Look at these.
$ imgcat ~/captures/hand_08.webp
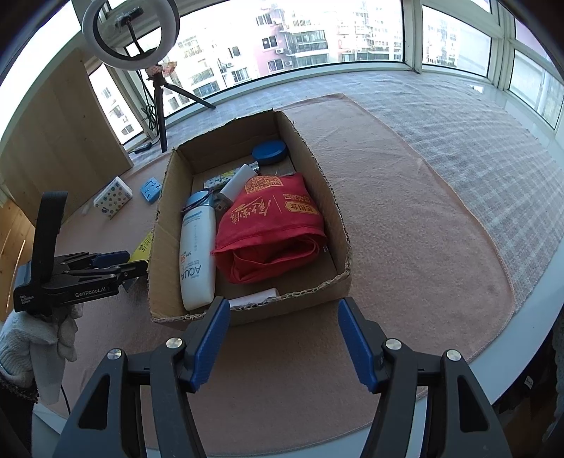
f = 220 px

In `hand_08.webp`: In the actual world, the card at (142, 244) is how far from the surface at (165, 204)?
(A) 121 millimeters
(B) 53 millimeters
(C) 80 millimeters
C

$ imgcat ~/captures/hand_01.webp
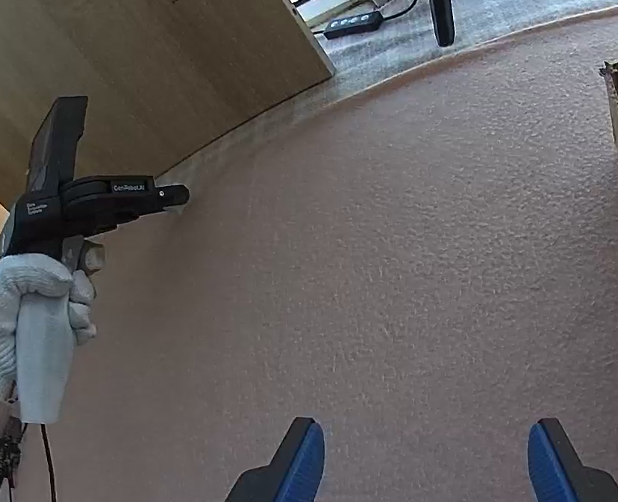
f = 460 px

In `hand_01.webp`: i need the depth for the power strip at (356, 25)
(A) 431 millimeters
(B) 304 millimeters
A

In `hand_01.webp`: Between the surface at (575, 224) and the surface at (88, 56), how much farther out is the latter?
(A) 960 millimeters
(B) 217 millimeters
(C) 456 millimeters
B

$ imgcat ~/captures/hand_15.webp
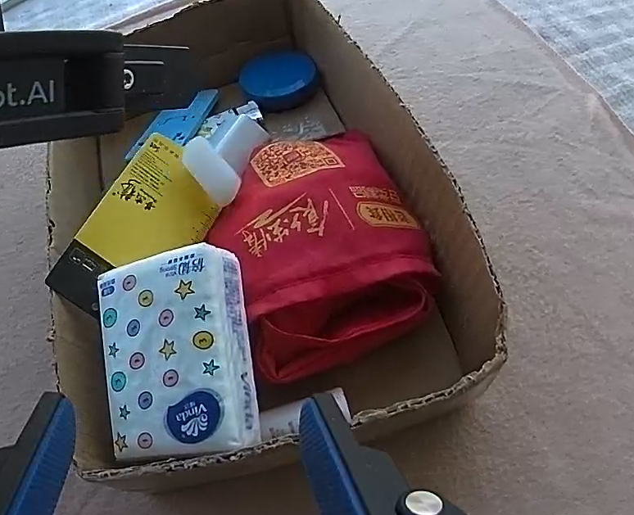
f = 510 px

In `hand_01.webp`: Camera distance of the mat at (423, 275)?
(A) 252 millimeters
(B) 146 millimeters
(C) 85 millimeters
A

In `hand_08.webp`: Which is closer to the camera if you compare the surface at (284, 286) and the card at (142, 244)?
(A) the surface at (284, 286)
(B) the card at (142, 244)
A

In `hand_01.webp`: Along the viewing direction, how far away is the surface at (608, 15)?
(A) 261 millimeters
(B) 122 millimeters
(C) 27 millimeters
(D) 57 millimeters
A

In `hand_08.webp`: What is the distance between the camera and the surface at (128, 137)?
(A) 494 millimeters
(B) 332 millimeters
A

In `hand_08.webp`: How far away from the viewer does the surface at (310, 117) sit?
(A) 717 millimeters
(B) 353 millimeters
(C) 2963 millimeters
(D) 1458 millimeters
B

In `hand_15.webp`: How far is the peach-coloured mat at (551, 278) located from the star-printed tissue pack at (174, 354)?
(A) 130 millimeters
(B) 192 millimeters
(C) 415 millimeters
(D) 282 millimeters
B

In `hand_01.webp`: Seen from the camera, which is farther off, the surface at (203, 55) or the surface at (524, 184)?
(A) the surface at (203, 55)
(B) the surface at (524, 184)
A

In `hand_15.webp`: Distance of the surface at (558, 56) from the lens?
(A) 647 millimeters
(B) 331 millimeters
B

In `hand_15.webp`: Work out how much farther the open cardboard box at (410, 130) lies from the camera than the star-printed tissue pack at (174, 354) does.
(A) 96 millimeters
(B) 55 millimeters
B

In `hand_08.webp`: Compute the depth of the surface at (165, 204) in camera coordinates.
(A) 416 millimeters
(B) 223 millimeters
B

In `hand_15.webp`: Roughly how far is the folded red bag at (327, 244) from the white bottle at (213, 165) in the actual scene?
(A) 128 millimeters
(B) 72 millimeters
B

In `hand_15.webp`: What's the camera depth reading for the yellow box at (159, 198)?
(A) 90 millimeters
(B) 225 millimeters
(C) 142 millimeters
B

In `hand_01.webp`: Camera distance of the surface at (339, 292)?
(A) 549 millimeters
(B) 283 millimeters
B

